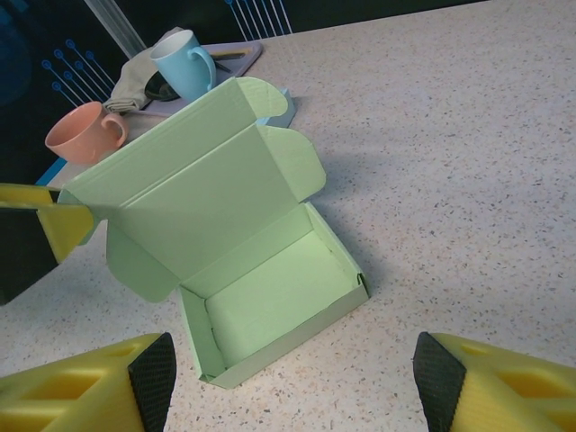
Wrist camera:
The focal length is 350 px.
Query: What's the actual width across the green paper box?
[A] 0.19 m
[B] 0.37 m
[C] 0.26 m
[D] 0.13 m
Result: A
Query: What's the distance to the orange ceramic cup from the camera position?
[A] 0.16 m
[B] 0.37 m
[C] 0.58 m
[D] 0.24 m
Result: C
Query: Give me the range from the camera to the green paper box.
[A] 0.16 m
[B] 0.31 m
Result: B
